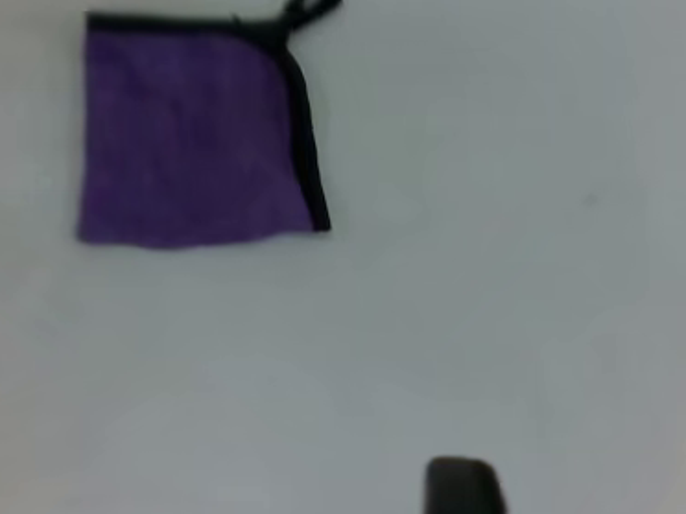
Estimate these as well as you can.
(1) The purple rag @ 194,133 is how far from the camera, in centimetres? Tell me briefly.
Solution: The distance from the camera to the purple rag @ 194,133 is 52.9 centimetres.
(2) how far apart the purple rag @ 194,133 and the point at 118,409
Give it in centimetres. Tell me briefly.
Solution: The distance from the purple rag @ 194,133 to the point at 118,409 is 13.4 centimetres.
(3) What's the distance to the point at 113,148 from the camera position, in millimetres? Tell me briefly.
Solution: Looking through the camera, the point at 113,148 is about 523 millimetres away.
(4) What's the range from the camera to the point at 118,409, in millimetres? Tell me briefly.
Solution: The point at 118,409 appears at a camera distance of 500 millimetres.
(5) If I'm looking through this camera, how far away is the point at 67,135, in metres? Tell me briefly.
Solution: From where the picture was taken, the point at 67,135 is about 0.532 metres away.
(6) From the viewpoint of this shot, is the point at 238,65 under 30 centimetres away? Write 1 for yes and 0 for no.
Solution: 0
